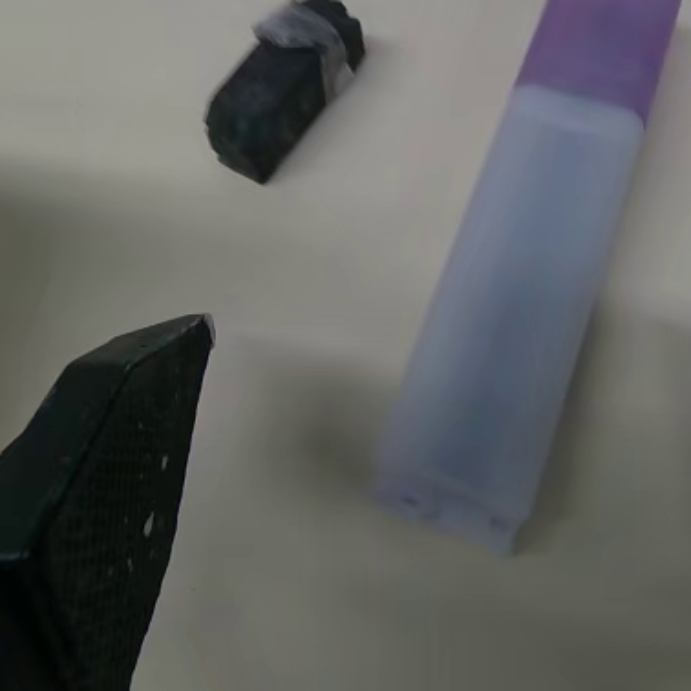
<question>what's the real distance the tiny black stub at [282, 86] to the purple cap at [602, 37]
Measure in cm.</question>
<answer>around 6.4 centimetres</answer>
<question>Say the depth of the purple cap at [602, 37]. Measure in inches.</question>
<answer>around 5.6 inches</answer>
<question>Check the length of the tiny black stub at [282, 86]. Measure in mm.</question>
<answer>around 43 millimetres</answer>
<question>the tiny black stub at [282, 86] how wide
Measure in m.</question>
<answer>around 0.019 metres</answer>
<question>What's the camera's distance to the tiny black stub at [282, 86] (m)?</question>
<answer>around 0.144 metres</answer>
